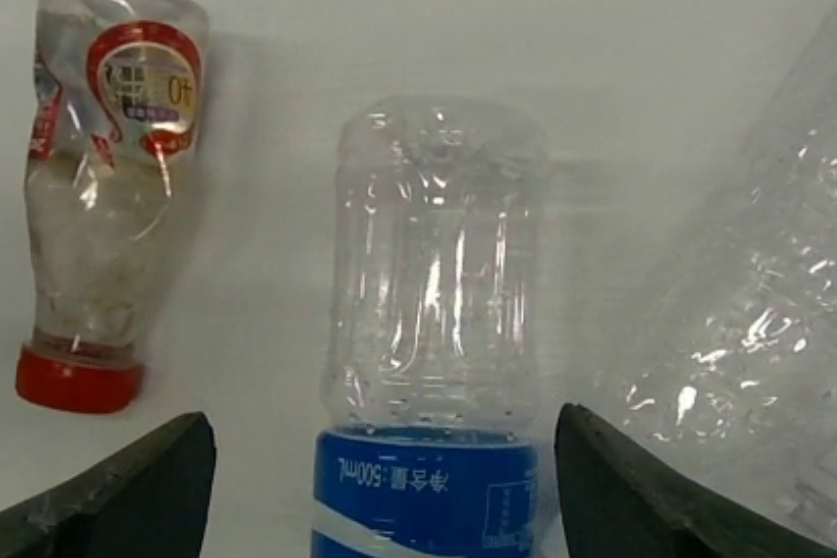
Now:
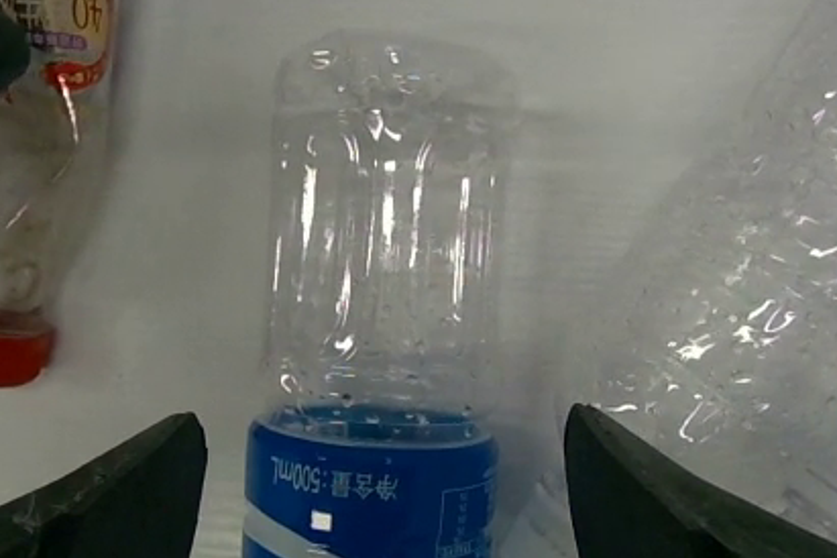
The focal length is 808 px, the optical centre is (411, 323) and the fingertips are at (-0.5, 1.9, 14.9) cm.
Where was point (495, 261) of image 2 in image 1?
[531, 291]
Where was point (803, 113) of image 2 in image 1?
[790, 150]
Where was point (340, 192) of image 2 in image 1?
[394, 234]
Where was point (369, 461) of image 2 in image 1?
[423, 458]
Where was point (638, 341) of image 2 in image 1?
[657, 354]
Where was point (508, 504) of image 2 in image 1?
[547, 506]
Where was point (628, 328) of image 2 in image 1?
[648, 344]
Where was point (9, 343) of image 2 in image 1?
[105, 374]
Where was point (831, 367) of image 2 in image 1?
[826, 366]
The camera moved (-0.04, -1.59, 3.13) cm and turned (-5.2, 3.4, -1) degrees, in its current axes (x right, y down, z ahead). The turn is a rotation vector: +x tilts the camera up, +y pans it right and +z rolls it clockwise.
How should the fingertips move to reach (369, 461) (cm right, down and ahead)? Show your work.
Same point in image 1: (423, 458)
Lens distortion: small
Corrected for the turn = (423, 458) rotated by (5.2, -3.4, 1) degrees = (373, 383)
Disparity in y = 383 − 461 = -78 px
Pixels from centre = 383 − 323 = 60 px
Depth = (focal length × move down − pixels from centre × move ahead) / disparity = (808 × (-1.59) − 60 × 3.13) / (-78) = (-1284.72 − 187.8) / (-78) = -1472.52 / (-78) = 18.9 cm
Right of the camera = (x − centre x) × depth / focal length = (369 − 411) × 18.9 / 808 = -1.0 cm
Down from the camera = (y − centre y) × depth / focal length = (461 − 323) × 18.9 / 808 = 3.2 cm
From the fingertips = (right, down, depth) − fingertips = (-1.0, 3.2, 18.9) − (-0.5, 1.9, 14.9) = (-0.5, 1.3, 4.0) cm
If I closed now, would that point be between the fingertips? no
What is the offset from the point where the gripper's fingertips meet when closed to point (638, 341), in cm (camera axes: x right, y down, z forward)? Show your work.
Same point in image 1: (657, 354)
Lens distortion: small
Corrected for the turn = (657, 354) rotated by (5.2, -3.4, 1) degrees = (606, 284)
Disparity in y = 284 − 341 = -57 px
Pixels from centre = 284 − 323 = -39 px
Depth = (focal length × move down − pixels from centre × move ahead) / disparity = (808 × (-1.59) − (-39) × 3.13) / (-57) = (-1284.72 − (-122.07)) / (-57) = -1162.65 / (-57) = 20.4 cm
Right of the camera = (x − centre x) × depth / focal length = (638 − 411) × 20.4 / 808 = 5.7 cm
Down from the camera = (y − centre y) × depth / focal length = (341 − 323) × 20.4 / 808 = 0.5 cm
From the fingertips = (right, down, depth) − fingertips = (5.7, 0.5, 20.4) − (-0.5, 1.9, 14.9) = (6.2, -1.4, 5.5) cm
If I closed now, would that point be between the fingertips? no
